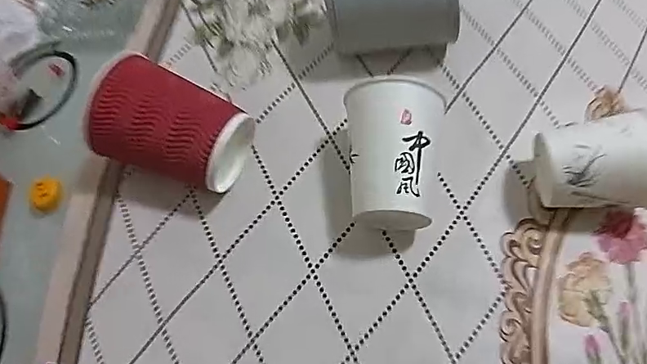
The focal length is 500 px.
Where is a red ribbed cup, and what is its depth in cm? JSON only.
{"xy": [151, 119], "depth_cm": 33.6}
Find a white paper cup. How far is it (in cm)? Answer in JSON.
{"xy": [396, 115], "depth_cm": 31.1}
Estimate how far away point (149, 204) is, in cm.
39.2
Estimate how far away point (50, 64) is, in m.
0.478
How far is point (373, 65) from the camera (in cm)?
40.7
